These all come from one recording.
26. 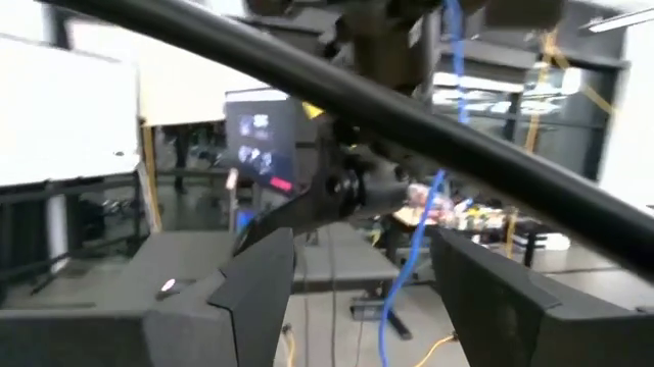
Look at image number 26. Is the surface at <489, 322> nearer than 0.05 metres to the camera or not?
No
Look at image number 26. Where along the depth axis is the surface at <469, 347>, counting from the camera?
Approx. 0.08 metres
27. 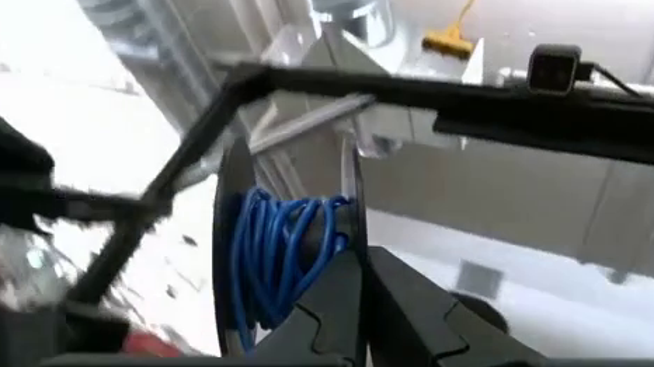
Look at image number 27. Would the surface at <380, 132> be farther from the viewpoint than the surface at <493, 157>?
No
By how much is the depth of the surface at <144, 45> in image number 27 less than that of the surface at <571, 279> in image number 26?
0.74 metres
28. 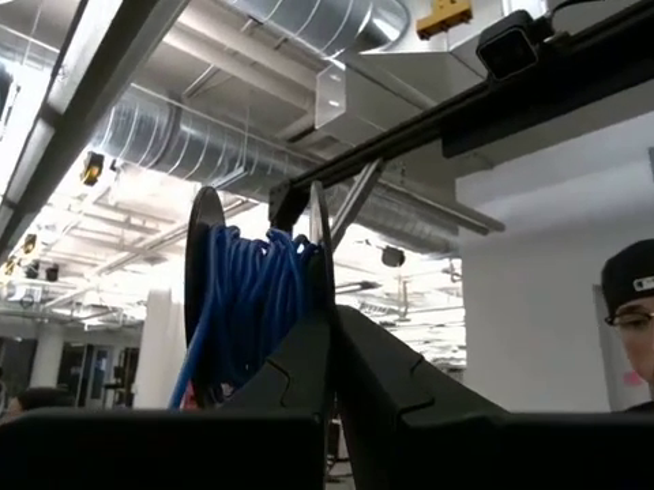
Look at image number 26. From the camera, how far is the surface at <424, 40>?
Approx. 0.19 metres
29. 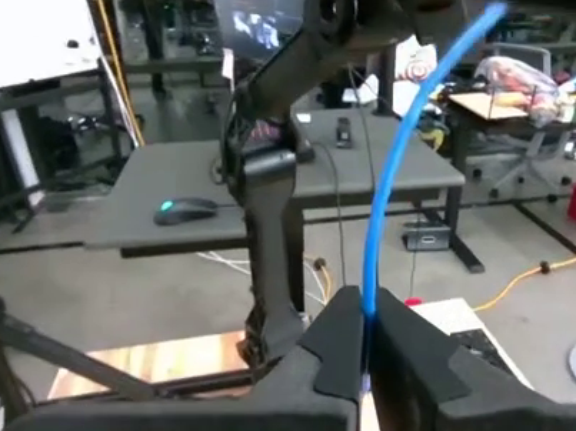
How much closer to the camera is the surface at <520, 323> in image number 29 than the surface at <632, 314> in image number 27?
1.01 metres
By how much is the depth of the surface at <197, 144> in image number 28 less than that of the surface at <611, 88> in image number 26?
1.73 metres
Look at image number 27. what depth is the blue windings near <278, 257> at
Approx. 0.12 metres
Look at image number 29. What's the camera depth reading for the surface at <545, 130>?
Approx. 2.07 metres
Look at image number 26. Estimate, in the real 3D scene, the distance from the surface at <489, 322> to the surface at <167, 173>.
Approx. 3.60 metres
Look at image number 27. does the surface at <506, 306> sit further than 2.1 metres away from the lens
Yes
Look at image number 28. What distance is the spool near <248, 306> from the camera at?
Approx. 0.11 metres
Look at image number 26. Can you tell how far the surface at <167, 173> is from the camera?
Approx. 3.25 metres
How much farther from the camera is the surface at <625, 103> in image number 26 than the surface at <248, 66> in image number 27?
3.65 metres
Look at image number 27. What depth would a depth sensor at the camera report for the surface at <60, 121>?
Approx. 3.82 metres
